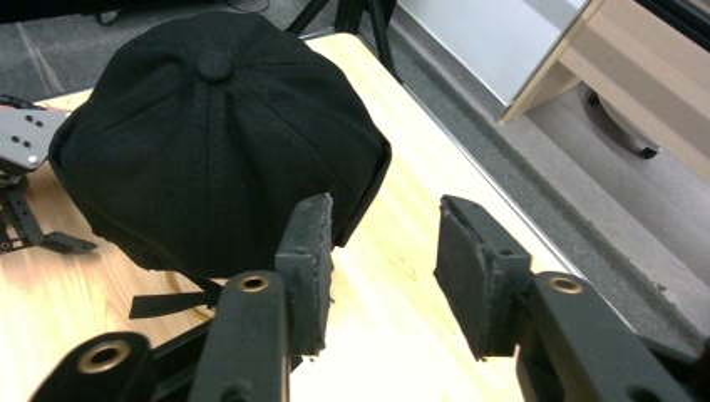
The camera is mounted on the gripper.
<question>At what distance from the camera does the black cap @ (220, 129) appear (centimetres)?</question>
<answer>Roughly 16.7 centimetres.</answer>
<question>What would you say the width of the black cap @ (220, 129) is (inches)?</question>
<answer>It measures about 6.5 inches.</answer>
